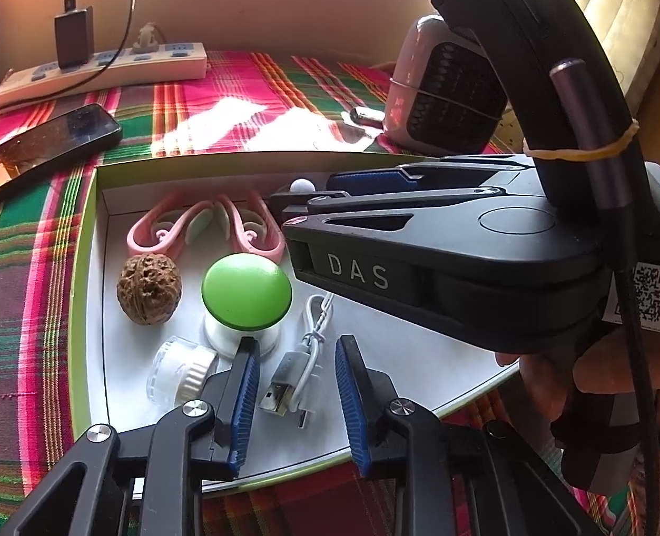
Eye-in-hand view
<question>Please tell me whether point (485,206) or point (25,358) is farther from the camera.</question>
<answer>point (25,358)</answer>
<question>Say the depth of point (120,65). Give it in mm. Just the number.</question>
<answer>229</answer>
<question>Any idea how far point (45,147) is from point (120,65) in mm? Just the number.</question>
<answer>142</answer>
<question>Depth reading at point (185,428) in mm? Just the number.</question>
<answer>68</answer>
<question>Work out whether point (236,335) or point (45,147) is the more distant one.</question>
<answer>point (45,147)</answer>
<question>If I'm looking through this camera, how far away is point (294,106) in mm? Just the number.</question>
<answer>286</answer>
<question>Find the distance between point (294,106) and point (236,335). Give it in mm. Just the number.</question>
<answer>245</answer>
